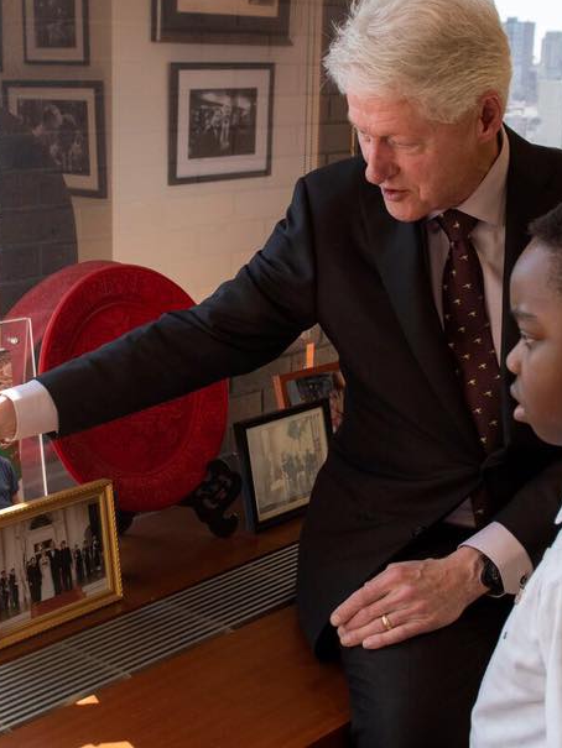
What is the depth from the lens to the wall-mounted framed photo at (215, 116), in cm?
231.4
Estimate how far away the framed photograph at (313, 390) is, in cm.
235.9
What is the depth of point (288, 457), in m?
2.221
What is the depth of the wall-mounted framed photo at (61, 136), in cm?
203.3
